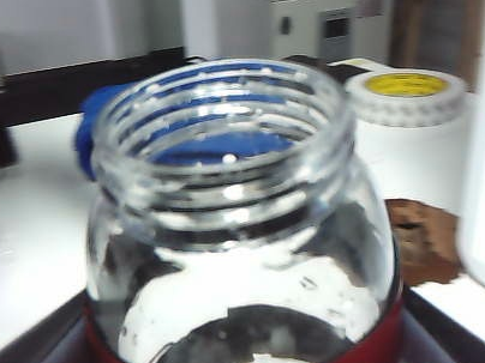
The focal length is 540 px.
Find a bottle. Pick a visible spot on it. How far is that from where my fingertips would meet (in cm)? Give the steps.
Where the fingertips would meet: at (186, 362), depth ≈ 9.6 cm
Bottle: at (245, 307), depth ≈ 8.0 cm
Ahead = object depth − fingertip depth = 8.0 − 9.6 = -1.6 cm
Right of the fingertips ≈ 1.0 cm
Down from the fingertips ≈ -1.4 cm
Straight-line distance = √(ahead² + right² + down²) = √((-1.6)² + 1.0² + (-1.4)²) = 2.3 cm
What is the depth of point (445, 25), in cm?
177.3
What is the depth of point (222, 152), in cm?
9.9
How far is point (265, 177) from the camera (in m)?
0.076
